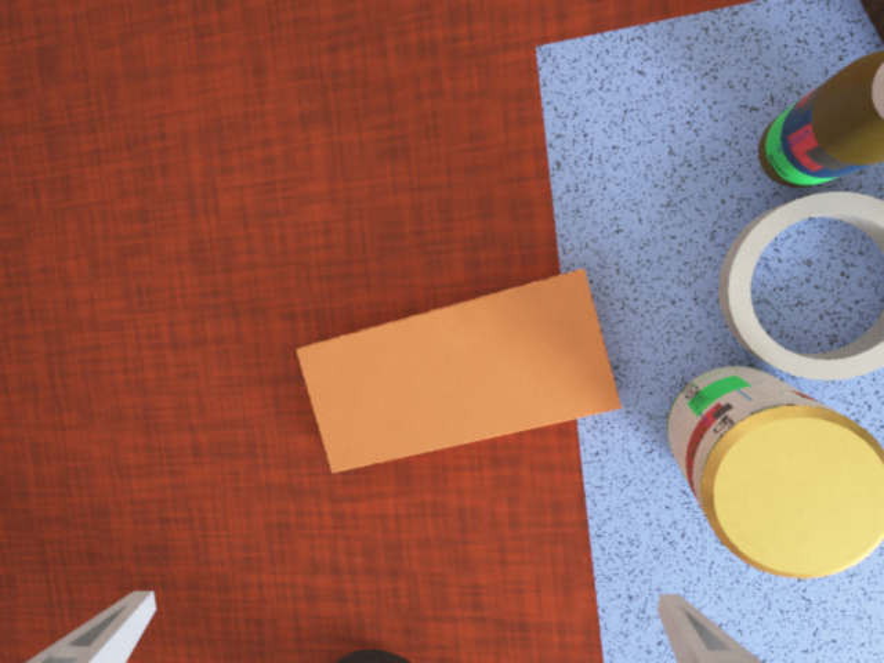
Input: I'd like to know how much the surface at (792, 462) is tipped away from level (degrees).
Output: 0
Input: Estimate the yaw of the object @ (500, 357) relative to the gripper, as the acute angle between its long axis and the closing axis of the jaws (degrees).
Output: 16
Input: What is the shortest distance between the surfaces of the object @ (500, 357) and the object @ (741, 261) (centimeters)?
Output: 6.8
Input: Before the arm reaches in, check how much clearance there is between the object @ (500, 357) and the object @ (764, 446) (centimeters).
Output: 2.9
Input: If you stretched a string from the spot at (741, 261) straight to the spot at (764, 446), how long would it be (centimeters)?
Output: 11.5
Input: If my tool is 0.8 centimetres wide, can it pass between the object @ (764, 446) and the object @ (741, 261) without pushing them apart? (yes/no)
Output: No
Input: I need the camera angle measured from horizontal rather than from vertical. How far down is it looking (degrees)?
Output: 76
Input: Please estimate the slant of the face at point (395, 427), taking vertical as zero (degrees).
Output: 90
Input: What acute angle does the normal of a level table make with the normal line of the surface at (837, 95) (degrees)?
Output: 72
